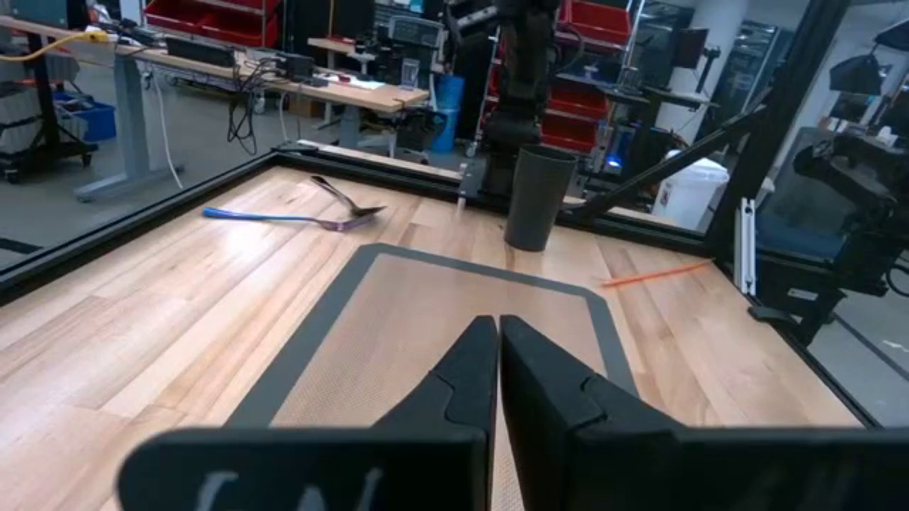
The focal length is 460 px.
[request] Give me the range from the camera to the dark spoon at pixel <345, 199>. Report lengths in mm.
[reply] It's roughly 666 millimeters from the lens.
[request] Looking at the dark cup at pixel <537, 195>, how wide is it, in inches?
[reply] 2.8 inches or so.
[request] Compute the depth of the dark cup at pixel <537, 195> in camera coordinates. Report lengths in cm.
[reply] Looks like 60.1 centimeters.
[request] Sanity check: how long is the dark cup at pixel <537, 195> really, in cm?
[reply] Around 14.8 centimeters long.
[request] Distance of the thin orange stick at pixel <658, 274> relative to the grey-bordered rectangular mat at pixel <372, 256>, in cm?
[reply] Around 40.4 centimeters.
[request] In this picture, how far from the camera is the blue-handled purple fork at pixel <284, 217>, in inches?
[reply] 22.7 inches from the camera.
